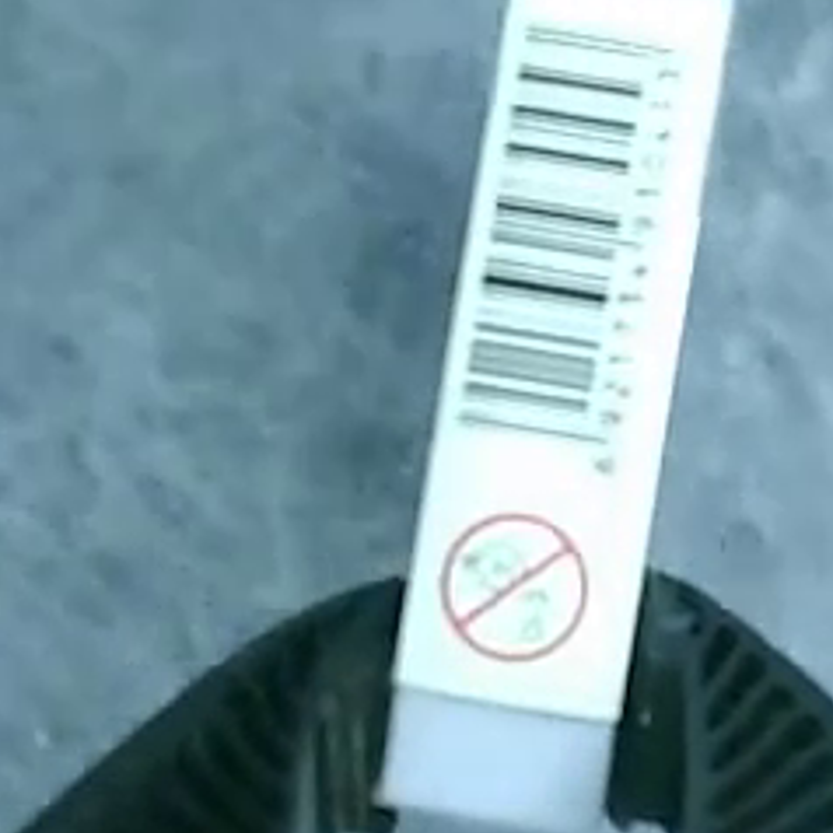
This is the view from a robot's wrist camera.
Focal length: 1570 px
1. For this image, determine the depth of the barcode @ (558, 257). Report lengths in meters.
0.115 m
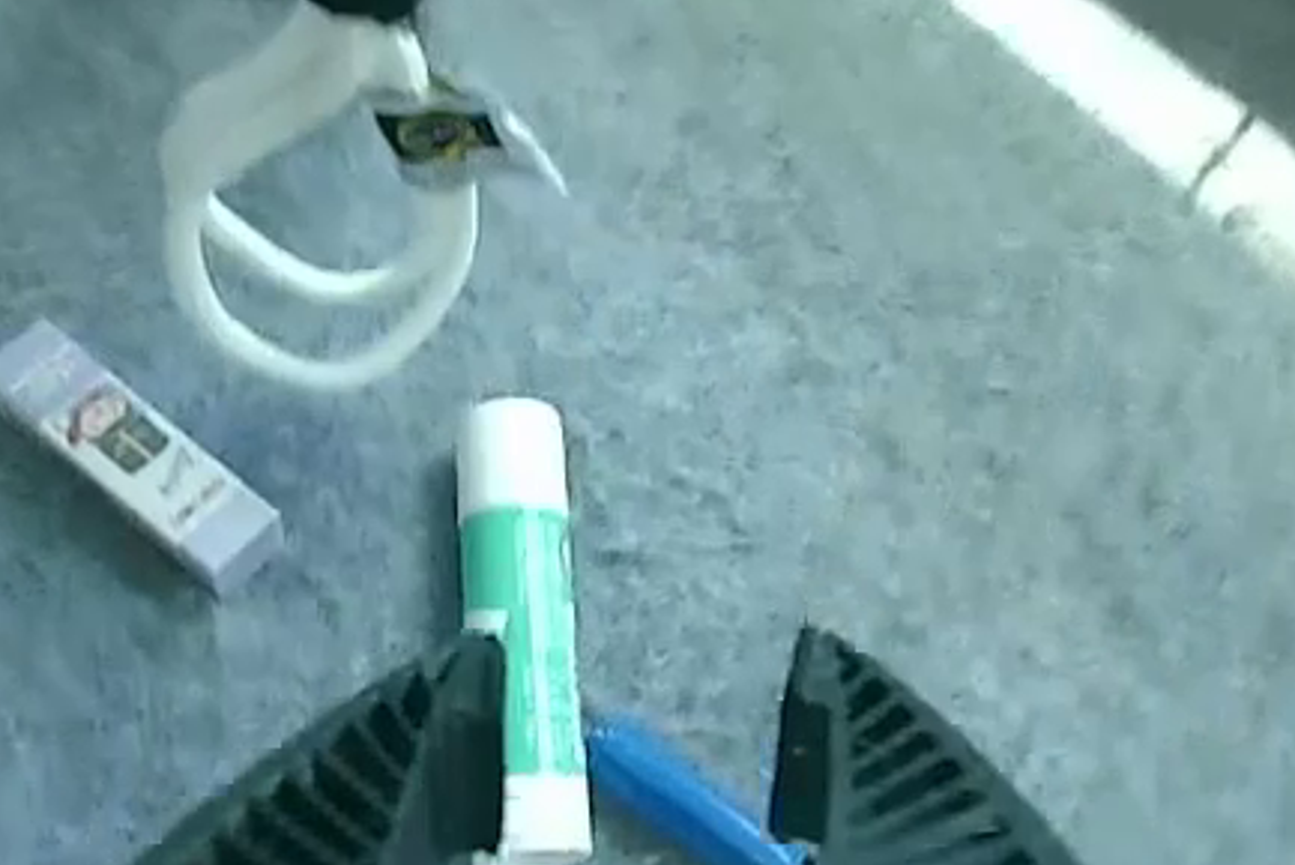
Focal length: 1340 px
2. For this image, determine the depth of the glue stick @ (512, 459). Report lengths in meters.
0.243 m
